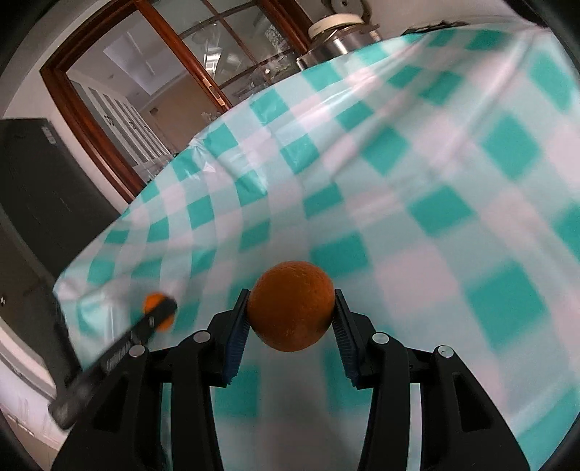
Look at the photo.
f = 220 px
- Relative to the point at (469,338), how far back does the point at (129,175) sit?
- Looks like 95.7 centimetres.
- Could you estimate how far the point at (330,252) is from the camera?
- 22.1 centimetres from the camera.
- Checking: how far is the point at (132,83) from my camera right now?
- Approximately 207.5 centimetres.
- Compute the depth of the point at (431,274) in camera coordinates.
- Maybe 14.4 centimetres.
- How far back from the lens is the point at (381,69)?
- About 28.6 centimetres from the camera.
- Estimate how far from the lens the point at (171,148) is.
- About 333.8 centimetres from the camera.
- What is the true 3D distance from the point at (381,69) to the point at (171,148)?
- Around 405.8 centimetres.
